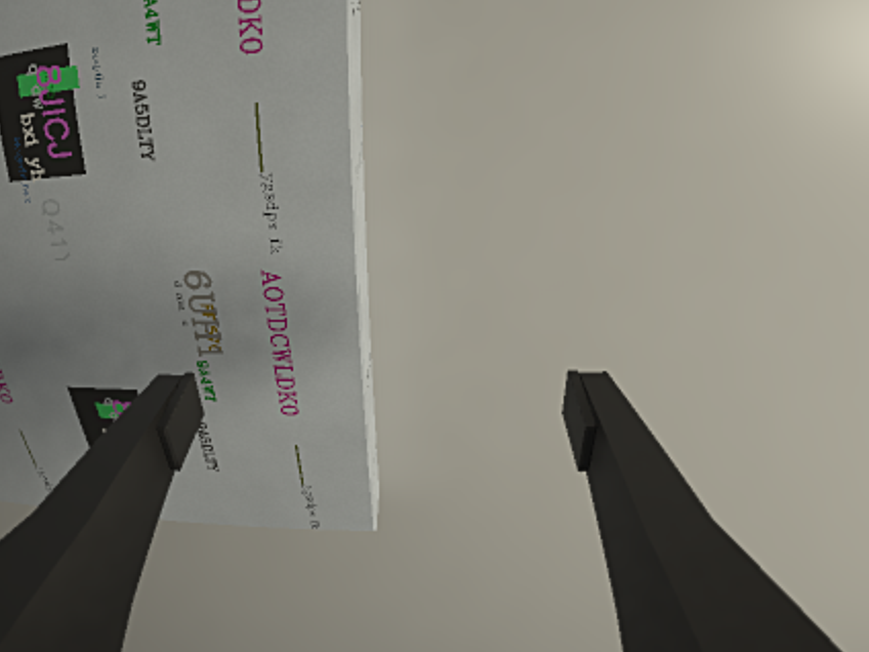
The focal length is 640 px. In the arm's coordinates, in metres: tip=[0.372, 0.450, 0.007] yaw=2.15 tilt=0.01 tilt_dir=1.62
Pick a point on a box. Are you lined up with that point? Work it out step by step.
Box: pixel (123, 210)
Spot straight below the gripper: (393, 250)
Offset right in the image: about -0.065 m
Offset up in the image: about 0.022 m
Image right, in the arm's axes = (cos(yaw), sin(yaw)) = (cos(2.15), sin(2.15)) = (-0.547, 0.837)
Image up, in the arm's axes = (-sin(yaw), cos(yaw)) = (-0.837, -0.547)
Move = offset right * image right + offset up * image up = -0.065 * (-0.547, 0.837) + 0.022 * (-0.837, -0.547) = (0.017, -0.066) m
Goal = tip + move = (0.372, 0.450) + (0.017, -0.066) = (0.389, 0.384) m
Distance to move = sqrt(0.017^2 + (-0.066)^2) = 0.068 m
Lined up (within 0.02 m)? 0.068 >= 0.02, so no
